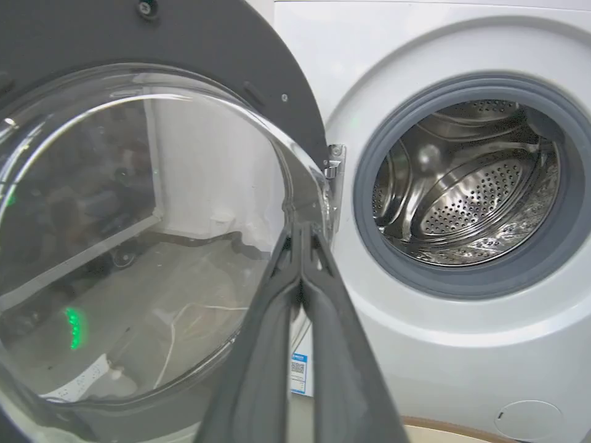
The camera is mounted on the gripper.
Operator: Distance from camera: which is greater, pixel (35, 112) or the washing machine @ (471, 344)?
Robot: The washing machine @ (471, 344).
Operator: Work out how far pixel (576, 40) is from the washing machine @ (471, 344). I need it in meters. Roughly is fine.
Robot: 0.45 m.
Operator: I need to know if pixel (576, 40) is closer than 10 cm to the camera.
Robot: No.
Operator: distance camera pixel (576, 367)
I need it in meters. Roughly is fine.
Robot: 0.45 m.
